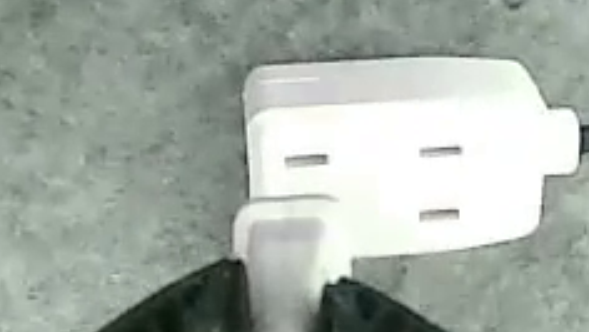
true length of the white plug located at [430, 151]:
5.8 centimetres
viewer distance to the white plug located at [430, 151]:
18.2 centimetres
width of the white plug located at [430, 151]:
3.3 centimetres
